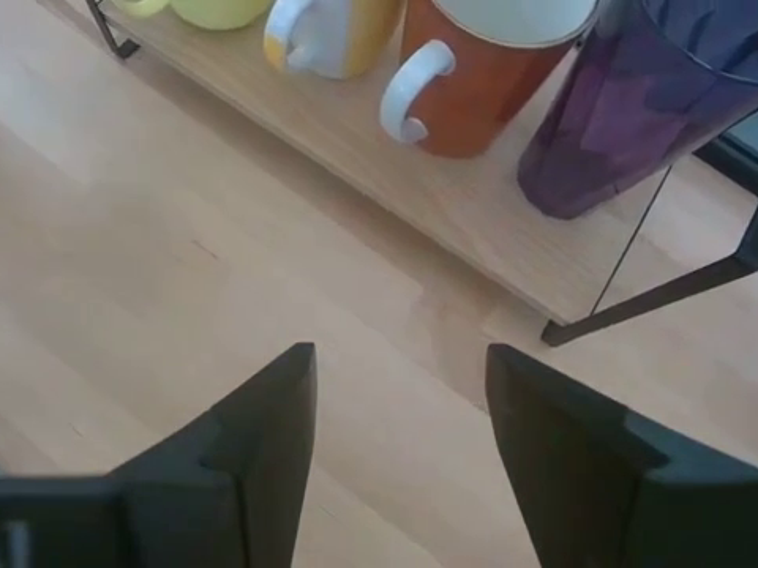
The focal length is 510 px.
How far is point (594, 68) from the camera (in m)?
0.245
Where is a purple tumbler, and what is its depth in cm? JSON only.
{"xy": [686, 62], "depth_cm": 20.8}
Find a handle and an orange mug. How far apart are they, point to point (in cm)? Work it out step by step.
Handle: pixel (430, 63), depth ~ 24.8 cm
Orange mug: pixel (485, 48), depth ~ 24.2 cm
Gap in the image plane ~ 2.6 cm
Depth gap = 24.8 - 24.2 = 0.6 cm
Total distance = sqrt(gap in the image plane**2 + depth gap**2) = sqrt(2.6**2 + 0.6**2) = 2.7 cm
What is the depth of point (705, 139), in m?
0.246
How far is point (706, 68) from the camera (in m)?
0.206
